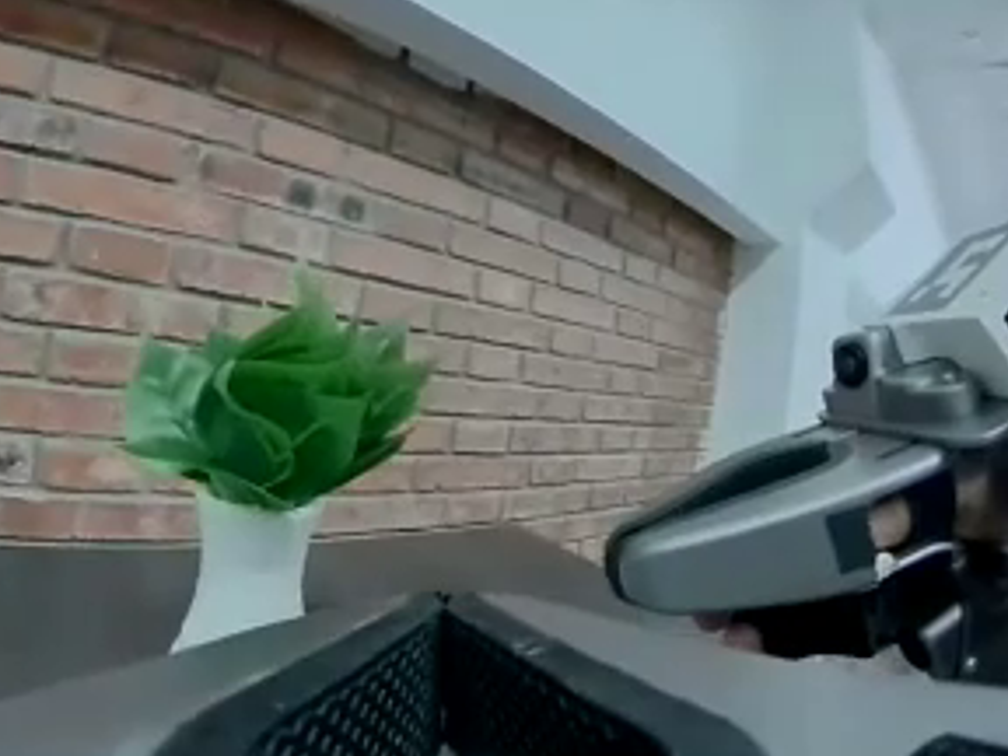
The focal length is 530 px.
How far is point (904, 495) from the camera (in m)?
0.12
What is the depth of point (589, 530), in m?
1.04
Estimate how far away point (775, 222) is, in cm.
117.1
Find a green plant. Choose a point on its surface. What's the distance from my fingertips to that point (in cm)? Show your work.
Where the fingertips would meet: at (481, 587), depth ≈ 11.0 cm
Green plant: at (274, 418), depth ≈ 20.2 cm
Forward = object depth - fingertip depth = 20.2 - 11.0 = 9.2 cm
Right of the fingertips ≈ -7.5 cm
Down from the fingertips ≈ -2.5 cm
Total distance = sqrt(forward^2 + right^2 + down^2) = sqrt(9.2^2 + (-7.5)^2 + (-2.5)^2) = 12.1 cm
